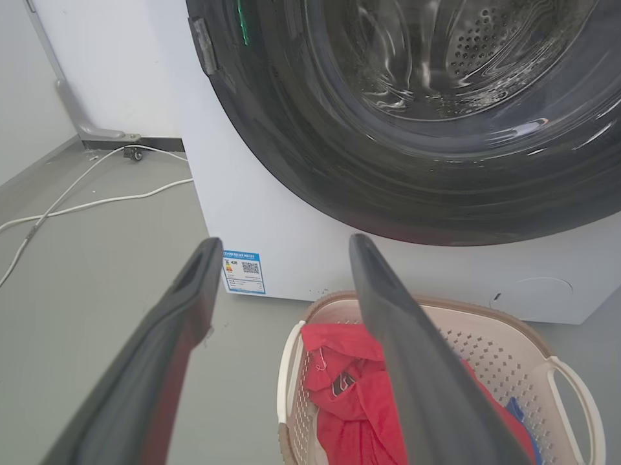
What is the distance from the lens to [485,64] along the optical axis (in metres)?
0.331

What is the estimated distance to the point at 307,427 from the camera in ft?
1.257

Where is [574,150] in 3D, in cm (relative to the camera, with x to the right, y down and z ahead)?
(25.5, -7.9, 30.3)

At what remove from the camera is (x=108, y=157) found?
41.68 inches

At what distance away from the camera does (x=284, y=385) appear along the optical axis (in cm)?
32.0

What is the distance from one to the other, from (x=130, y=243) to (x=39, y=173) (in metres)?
0.476

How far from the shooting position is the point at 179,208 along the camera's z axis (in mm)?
840

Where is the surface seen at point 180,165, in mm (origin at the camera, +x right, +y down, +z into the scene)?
(-421, -219, 1005)

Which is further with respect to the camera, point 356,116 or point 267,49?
point 356,116

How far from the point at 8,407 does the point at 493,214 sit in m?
0.746

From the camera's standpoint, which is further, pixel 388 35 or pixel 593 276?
pixel 593 276

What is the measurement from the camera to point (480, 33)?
1.027 ft

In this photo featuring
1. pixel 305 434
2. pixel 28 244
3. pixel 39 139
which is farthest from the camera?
pixel 39 139

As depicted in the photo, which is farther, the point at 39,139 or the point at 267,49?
the point at 39,139

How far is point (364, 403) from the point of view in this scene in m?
0.370

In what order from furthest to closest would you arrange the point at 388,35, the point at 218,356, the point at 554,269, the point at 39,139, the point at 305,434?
the point at 39,139
the point at 218,356
the point at 554,269
the point at 305,434
the point at 388,35

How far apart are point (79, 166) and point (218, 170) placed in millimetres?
919

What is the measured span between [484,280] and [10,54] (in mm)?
1233

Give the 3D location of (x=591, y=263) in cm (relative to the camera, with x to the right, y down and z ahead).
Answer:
(38.3, 4.2, 43.0)

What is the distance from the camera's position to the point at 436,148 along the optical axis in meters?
0.361

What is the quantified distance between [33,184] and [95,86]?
35.5 centimetres

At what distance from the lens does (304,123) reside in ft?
1.038

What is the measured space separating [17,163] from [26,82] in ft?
0.760
